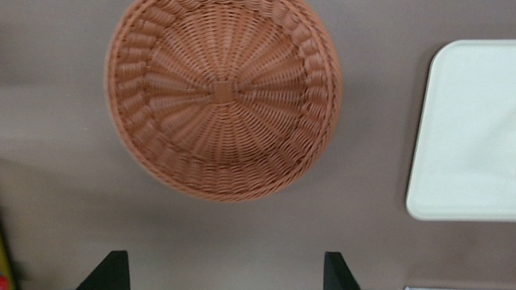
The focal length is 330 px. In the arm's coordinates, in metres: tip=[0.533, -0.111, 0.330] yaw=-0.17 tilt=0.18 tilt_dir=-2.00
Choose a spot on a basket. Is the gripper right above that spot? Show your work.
Basket: at (224, 81)
Spot straight below the gripper: (254, 110)
Gap right in the picture ≈ -0.040 m
Gap up in the picture ≈ 0.041 m
Picture right, in the arm's axes = (cos(yaw), sin(yaw)) = (cos(-0.17), sin(-0.17)) = (0.986, -0.169)
Picture up, in the arm's axes = (-sin(yaw), cos(yaw)) = (0.169, 0.986)
Move = gap right · picture right + gap up · picture up = -0.040 · (0.986, -0.169) + 0.041 · (0.169, 0.986) = (-0.033, 0.047) m
Goal = tip + move = (0.533, -0.111) + (-0.033, 0.047) = (0.500, -0.064) m
Length of the move = √((-0.033)² + 0.047²) = 0.057 m
Lined up (within 0.02 m)? 0.057 ≥ 0.02, so no
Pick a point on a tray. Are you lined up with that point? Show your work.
Tray: at (465, 128)
Spot straight below the gripper: (254, 110)
Gap right in the picture ≈ 0.300 m
Gap up in the picture ≈ -0.028 m
Picture right, in the arm's axes = (cos(yaw), sin(yaw)) = (cos(-0.17), sin(-0.17)) = (0.986, -0.169)
Picture up, in the arm's axes = (-sin(yaw), cos(yaw)) = (0.169, 0.986)
Move = gap right · picture right + gap up · picture up = 0.300 · (0.986, -0.169) + (-0.028) · (0.169, 0.986) = (0.291, -0.078) m
Goal = tip + move = (0.533, -0.111) + (0.291, -0.078) = (0.824, -0.189) m
Length of the move = √(0.291² + (-0.078)²) = 0.301 m
Lined up (within 0.02 m)? 0.301 ≥ 0.02, so no
